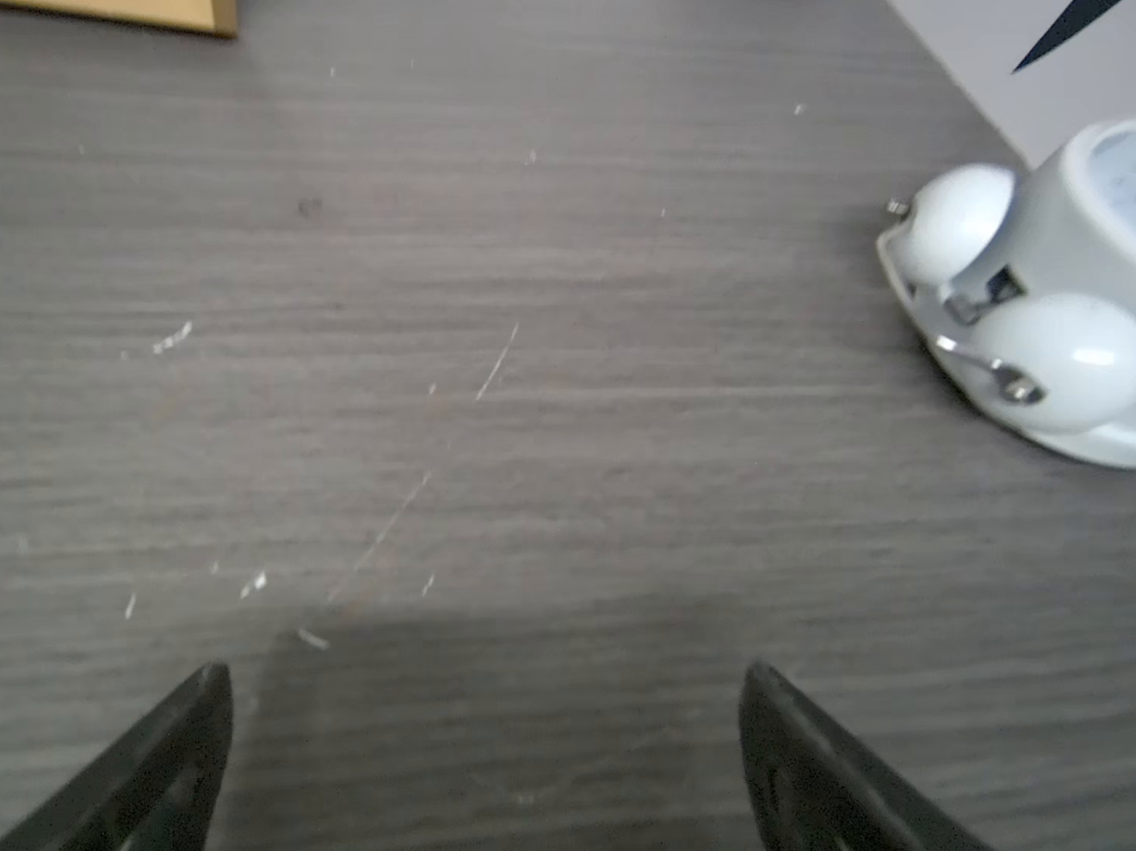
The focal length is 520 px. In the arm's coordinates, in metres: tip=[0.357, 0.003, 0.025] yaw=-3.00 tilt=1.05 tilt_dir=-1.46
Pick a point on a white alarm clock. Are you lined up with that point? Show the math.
White alarm clock: at (1079, 284)
Where the gripper would land if it went straight down: (493, 696)
Error right in the picture ≈ 0.147 m
Error up in the picture ≈ 0.086 m
Picture right, in the arm's axes = (cos(yaw), sin(yaw)) = (cos(-3.00), sin(-3.00)) = (-0.990, -0.141)
Picture up, in the arm's axes = (-sin(yaw), cos(yaw)) = (0.141, -0.990)
Move = error right × picture right + error up × picture up = 0.147 × (-0.990, -0.141) + 0.086 × (0.141, -0.990) = (-0.133, -0.106) m
Target = tip + move = (0.357, 0.003) + (-0.133, -0.106) = (0.224, -0.103) m
Distance to move = √((-0.133)² + (-0.106)²) = 0.170 m
Lined up (within 0.02 m)? 0.170 ≥ 0.02, so no
